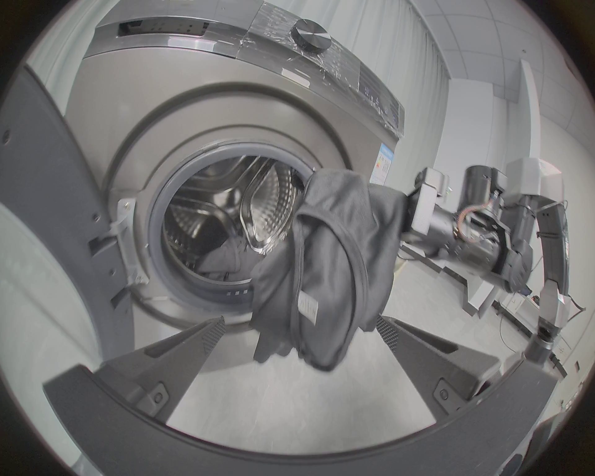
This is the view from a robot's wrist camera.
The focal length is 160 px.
When the spot at (x=255, y=370) and the spot at (x=350, y=122) are compared by distance to the camera, the closer is the spot at (x=350, y=122).
The range from the camera to the spot at (x=336, y=245) is 0.150m.
The spot at (x=302, y=379) and the spot at (x=411, y=319) sit about 0.824m from each other.
For the spot at (x=302, y=379) versus the spot at (x=374, y=359), the deeper object is the spot at (x=374, y=359).
The estimated depth of the spot at (x=303, y=102) from the camera is 0.183m.
The spot at (x=411, y=319) sits 0.840m from the camera.
